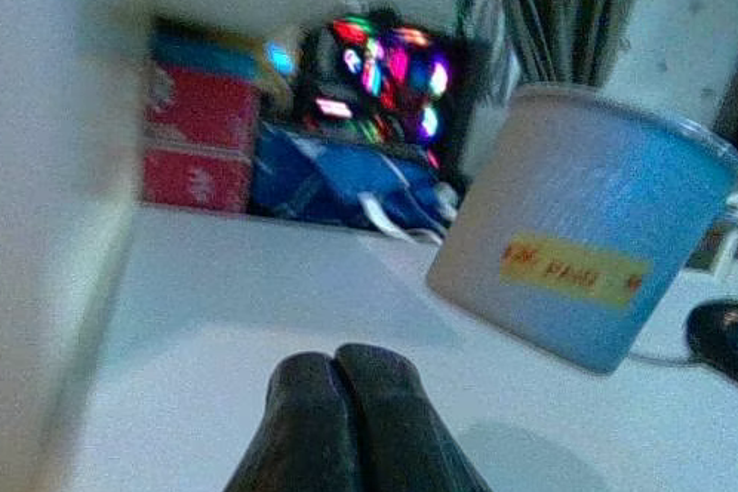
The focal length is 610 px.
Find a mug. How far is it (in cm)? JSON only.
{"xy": [583, 224], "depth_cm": 20.3}
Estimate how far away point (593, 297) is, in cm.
20.8
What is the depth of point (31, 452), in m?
0.280
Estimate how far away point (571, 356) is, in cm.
21.6
